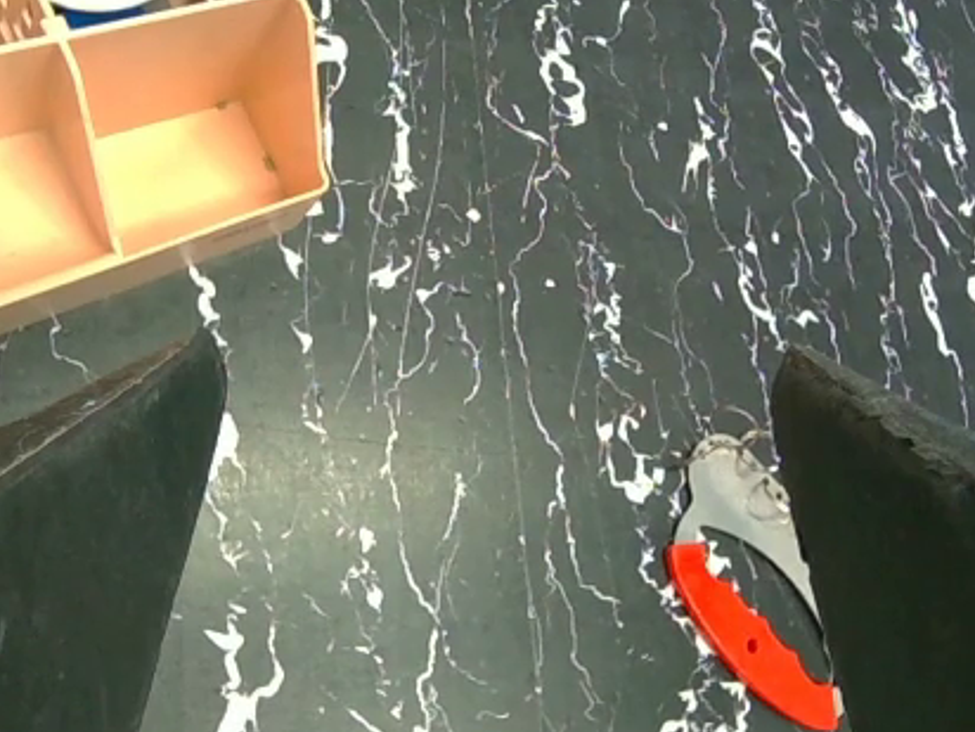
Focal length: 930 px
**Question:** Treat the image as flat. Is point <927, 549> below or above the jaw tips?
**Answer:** below

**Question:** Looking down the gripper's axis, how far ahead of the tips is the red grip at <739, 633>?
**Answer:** 55 millimeters

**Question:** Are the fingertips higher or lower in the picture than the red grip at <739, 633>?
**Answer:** higher

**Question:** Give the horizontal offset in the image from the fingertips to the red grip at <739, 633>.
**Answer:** 109 millimeters to the right

